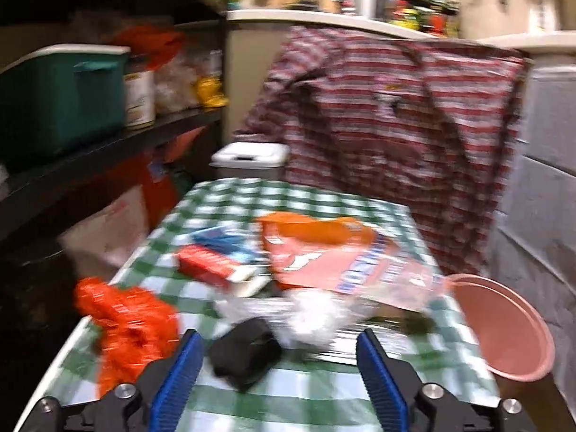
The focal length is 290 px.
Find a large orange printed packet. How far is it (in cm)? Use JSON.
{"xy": [328, 253], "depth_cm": 37.1}
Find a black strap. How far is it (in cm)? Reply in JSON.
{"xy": [245, 359], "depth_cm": 22.5}
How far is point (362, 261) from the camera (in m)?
0.355
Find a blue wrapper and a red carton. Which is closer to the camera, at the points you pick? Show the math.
Blue wrapper: pixel (216, 239), depth ≈ 39.7 cm
Red carton: pixel (212, 265), depth ≈ 35.2 cm
Compare the depths: 35.2 < 39.7
Closer to the camera: red carton
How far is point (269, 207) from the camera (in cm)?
56.7
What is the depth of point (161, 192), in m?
0.701
